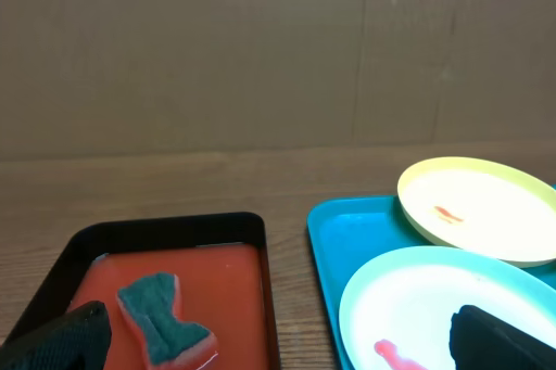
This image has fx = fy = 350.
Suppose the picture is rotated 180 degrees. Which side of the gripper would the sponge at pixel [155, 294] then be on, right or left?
right
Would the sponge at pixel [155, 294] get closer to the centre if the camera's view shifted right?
no
